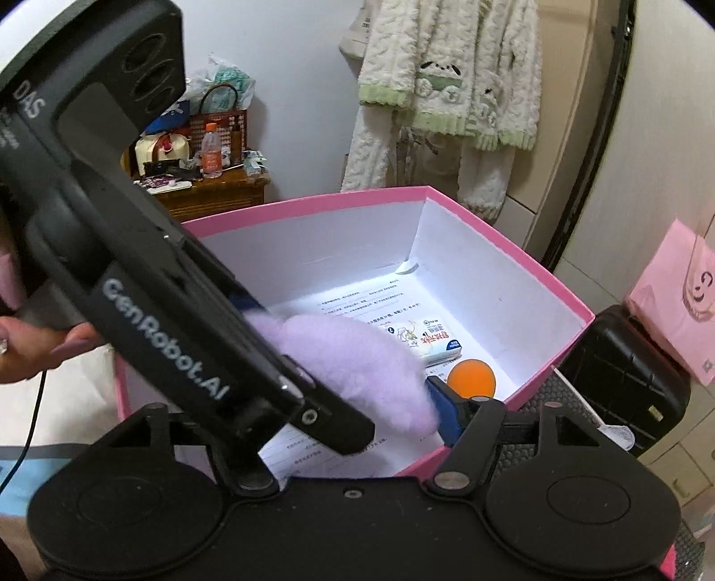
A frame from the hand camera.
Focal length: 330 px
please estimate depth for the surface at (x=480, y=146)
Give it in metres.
0.829 metres.
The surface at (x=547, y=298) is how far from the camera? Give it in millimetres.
235 millimetres.
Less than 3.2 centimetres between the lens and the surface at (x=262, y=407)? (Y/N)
N.
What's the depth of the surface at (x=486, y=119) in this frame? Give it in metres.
0.772 metres.
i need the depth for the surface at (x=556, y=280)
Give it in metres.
0.228 metres.
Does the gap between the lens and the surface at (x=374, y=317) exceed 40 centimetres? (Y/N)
N.
